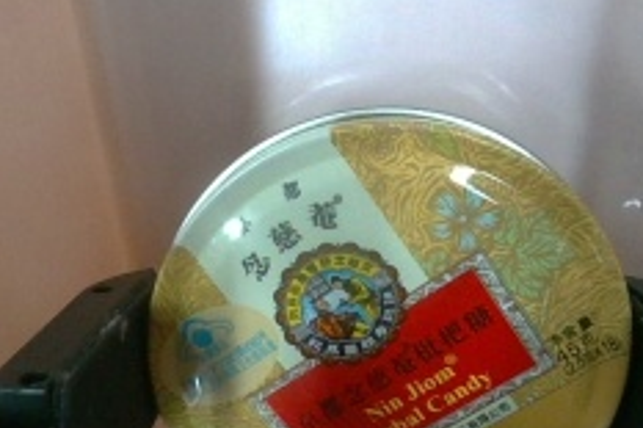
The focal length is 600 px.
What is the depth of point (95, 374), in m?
0.073
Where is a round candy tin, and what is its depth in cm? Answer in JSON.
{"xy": [393, 305], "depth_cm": 8.1}
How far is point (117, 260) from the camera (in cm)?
13.7
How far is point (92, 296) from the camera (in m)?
0.088
